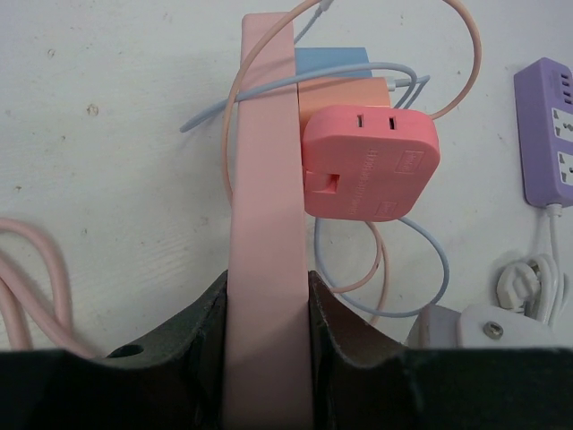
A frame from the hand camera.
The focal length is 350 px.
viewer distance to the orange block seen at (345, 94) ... 15.7 centimetres
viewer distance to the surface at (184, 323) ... 9.1 centimetres
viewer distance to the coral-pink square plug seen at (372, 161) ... 14.0 centimetres
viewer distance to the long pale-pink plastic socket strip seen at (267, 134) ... 14.3 centimetres
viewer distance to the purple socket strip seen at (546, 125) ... 34.8 centimetres
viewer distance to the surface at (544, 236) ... 35.9 centimetres
